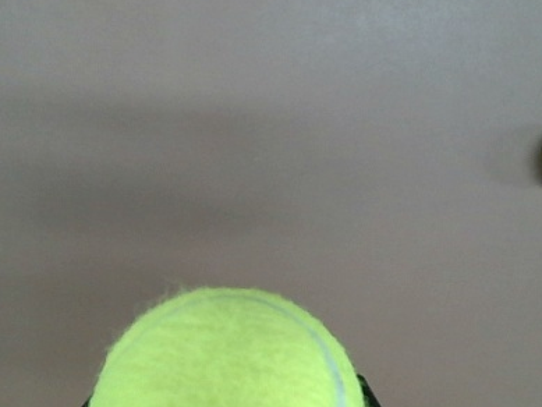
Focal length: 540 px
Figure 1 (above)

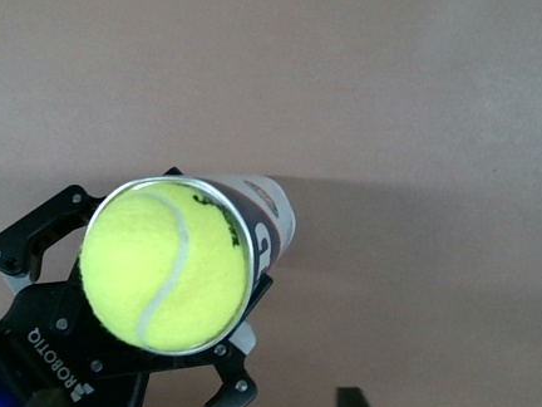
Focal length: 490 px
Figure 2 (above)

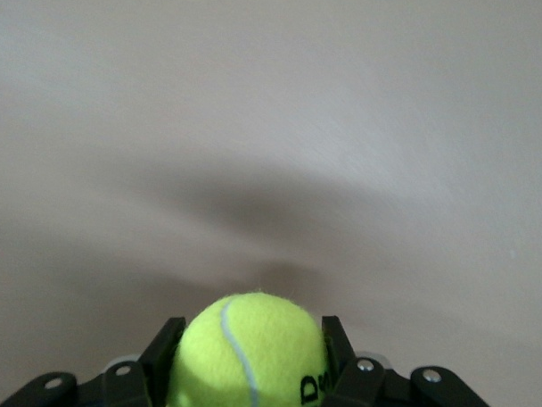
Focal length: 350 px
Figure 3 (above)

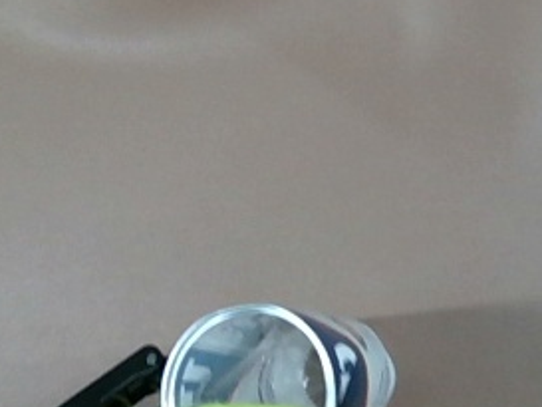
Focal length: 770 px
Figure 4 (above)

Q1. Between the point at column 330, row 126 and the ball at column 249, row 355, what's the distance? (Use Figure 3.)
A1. 0.166 meters.

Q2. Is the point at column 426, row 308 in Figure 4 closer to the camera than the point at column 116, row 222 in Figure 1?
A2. Yep.

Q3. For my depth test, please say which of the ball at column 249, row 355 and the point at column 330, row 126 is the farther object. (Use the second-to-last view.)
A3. The point at column 330, row 126.

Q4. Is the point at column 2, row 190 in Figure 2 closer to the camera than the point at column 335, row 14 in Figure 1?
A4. Yep.

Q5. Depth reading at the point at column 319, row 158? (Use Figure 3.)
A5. 0.237 meters.

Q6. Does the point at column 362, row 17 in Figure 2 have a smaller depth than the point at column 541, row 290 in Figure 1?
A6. Yep.

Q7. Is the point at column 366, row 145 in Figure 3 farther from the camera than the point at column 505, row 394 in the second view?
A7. Nope.

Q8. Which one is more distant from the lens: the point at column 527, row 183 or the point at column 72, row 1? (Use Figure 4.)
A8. The point at column 72, row 1.

